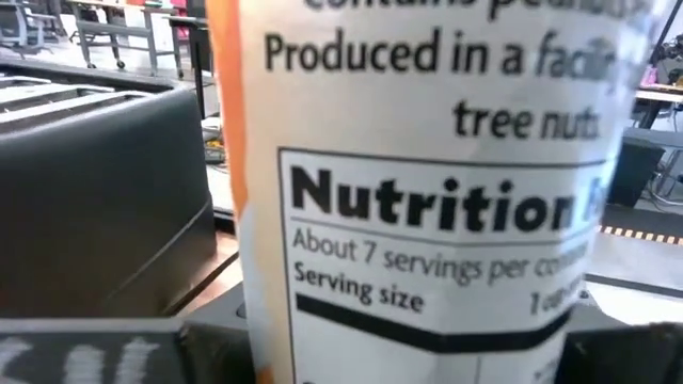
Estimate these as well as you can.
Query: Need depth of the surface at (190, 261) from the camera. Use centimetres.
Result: 31.4cm
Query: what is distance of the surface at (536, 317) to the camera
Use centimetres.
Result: 4.7cm
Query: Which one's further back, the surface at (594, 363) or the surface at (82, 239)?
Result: the surface at (82, 239)
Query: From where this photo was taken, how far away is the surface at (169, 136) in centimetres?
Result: 26.2cm
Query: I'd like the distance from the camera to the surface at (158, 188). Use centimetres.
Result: 25.6cm
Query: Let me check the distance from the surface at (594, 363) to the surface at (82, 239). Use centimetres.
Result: 23.3cm
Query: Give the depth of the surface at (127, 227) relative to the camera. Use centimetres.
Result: 22.7cm
